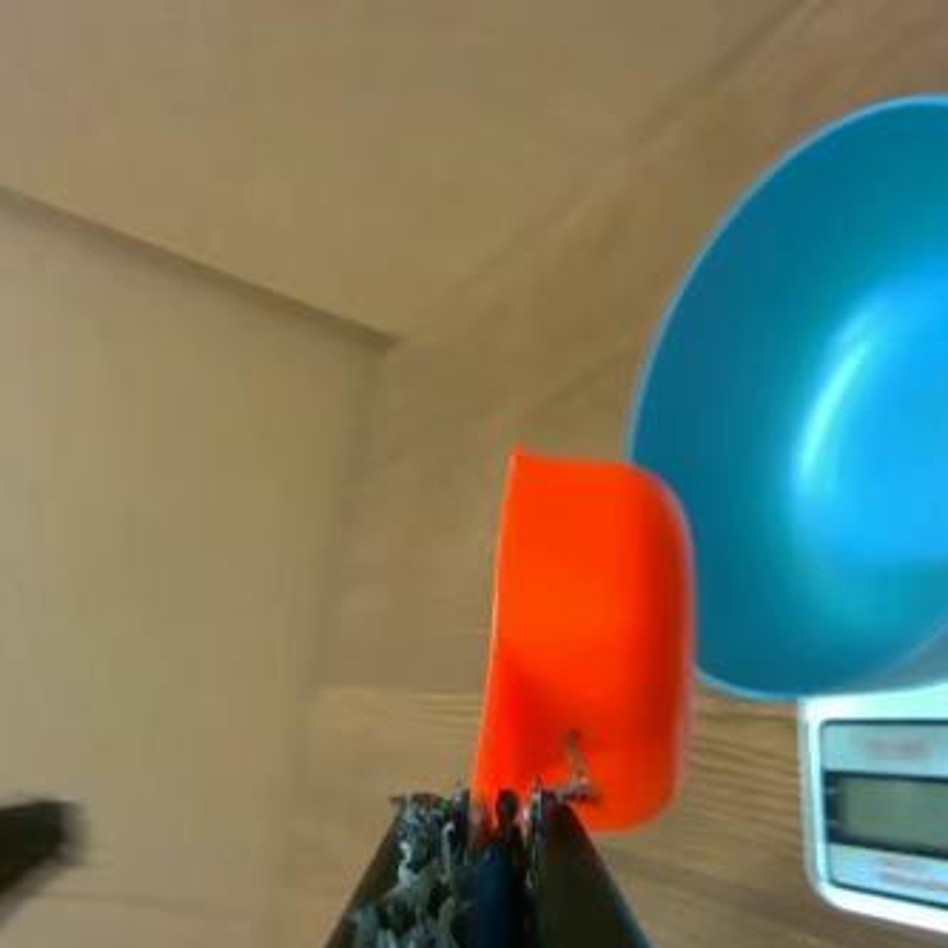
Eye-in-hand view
The object referred to as the orange scoop is roughly 42 mm long.
A grasp on the orange scoop requires a jaw opening of about 27 mm.
